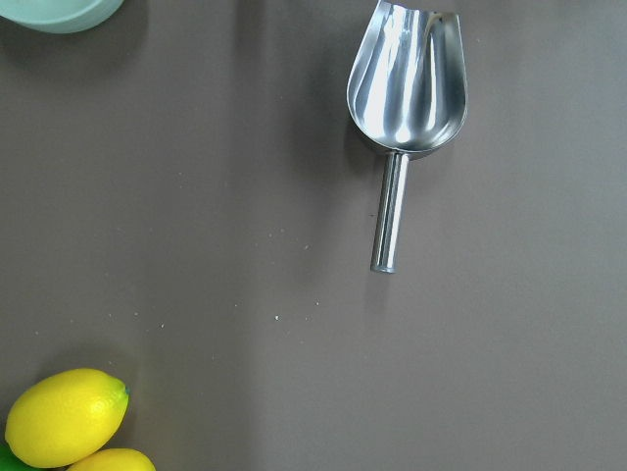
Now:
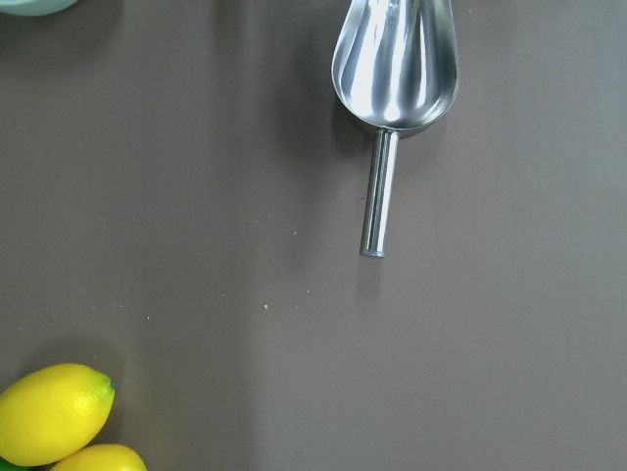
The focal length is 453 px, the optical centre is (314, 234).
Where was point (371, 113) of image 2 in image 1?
[383, 135]
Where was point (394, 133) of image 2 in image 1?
[405, 155]
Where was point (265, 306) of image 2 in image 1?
[276, 317]
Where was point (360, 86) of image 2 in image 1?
[373, 109]
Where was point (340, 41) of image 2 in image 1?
[355, 65]
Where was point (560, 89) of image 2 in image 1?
[564, 115]
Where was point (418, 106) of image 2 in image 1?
[428, 129]
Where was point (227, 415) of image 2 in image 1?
[236, 422]
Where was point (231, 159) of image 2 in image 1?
[247, 174]
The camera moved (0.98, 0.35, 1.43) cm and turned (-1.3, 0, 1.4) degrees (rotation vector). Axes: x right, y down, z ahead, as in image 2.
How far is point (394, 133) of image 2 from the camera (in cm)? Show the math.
Same point in image 1: (405, 155)
Lens distortion: small
With the camera's turn undone = (405, 155) rotated by (1.3, 0, -1.4) degrees = (403, 142)
Disparity in x = 403 − 394 = 9 px, too small to triangulate
Estimated depth ≈ 34.1 cm
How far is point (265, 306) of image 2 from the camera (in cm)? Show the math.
Same point in image 1: (276, 317)
Lens distortion: small
With the camera's turn undone = (276, 317) rotated by (1.3, 0, -1.4) degrees = (278, 307)
Disparity in x = 278 − 265 = 13 px
Pixels from centre = 278 − 314 = -36 px
Depth = (focal length × move right − pixels from centre × move ahead) ÷ disparity = (453 × 0.98 − (-36) × 1.43) ÷ 13 = (443.94 − (-51.48)) ÷ 13 = 495.42 ÷ 13 = 38.1 cm
